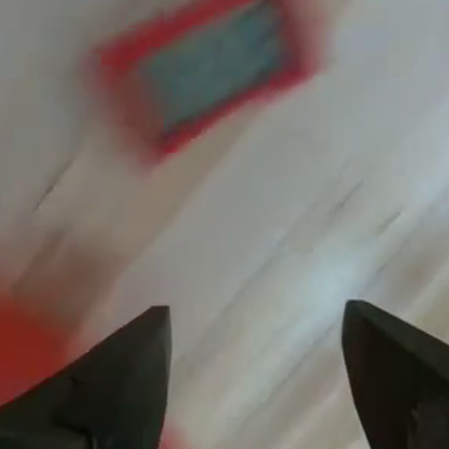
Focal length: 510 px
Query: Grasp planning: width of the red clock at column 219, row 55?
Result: 1.3 in
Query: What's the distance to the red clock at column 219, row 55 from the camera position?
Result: 5.7 in
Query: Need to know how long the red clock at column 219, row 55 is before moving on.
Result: 2.7 in
